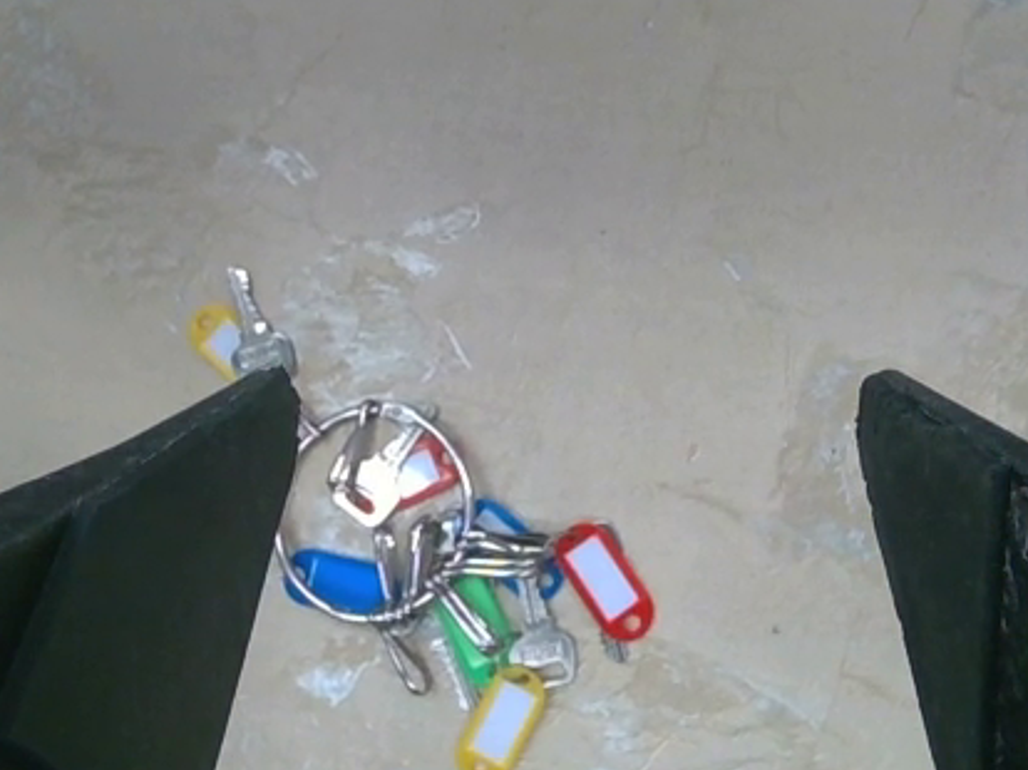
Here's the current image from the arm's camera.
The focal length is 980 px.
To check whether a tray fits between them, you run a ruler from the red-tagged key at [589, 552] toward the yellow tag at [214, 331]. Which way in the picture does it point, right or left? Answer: Left
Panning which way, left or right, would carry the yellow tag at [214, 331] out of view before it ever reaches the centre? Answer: Right
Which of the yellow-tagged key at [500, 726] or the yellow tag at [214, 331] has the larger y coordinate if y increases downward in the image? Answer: The yellow-tagged key
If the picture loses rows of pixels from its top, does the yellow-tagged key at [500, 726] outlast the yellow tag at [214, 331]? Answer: Yes
